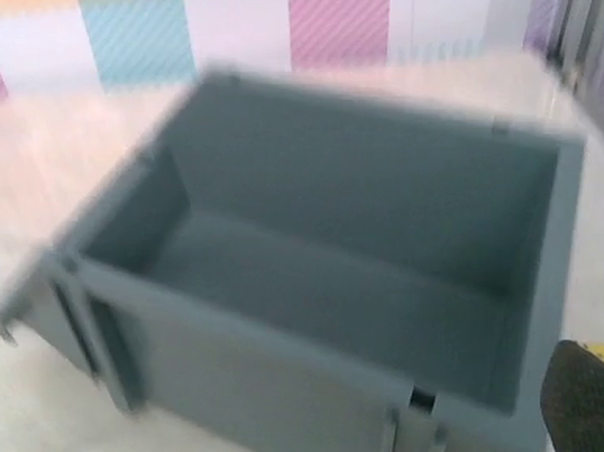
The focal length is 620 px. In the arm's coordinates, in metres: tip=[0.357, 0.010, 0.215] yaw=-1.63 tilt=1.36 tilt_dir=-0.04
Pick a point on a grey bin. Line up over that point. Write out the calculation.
Grey bin: at (255, 373)
Going straight down, the gripper lands: below the picture
Gap right in the picture ≈ -0.005 m
Gap up in the picture ≈ 0.075 m
Picture right, in the arm's axes = (cos(yaw), sin(yaw)) = (cos(-1.63), sin(-1.63)) = (-0.059, -0.998)
Picture up, in the arm's axes = (-sin(yaw), cos(yaw)) = (0.998, -0.059)
Move = gap right × picture right + gap up × picture up = -0.005 × (-0.059, -0.998) + 0.075 × (0.998, -0.059) = (0.075, 0.001) m
New position = tip + move = (0.357, 0.010) + (0.075, 0.001) = (0.432, 0.011) m
Length of the move = √(0.075² + 0.001²) = 0.075 m
Lined up before the move (within 0.02 m)? 0.075 ≥ 0.02, so no
